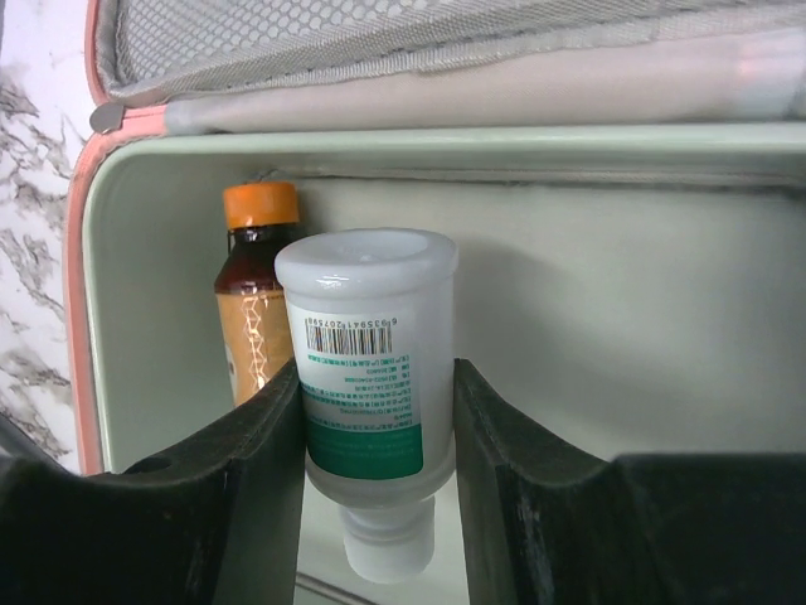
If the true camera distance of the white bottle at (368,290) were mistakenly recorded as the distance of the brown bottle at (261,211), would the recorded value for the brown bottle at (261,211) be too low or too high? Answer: Too low
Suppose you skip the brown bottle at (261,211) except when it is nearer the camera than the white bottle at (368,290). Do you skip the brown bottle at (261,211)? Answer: Yes
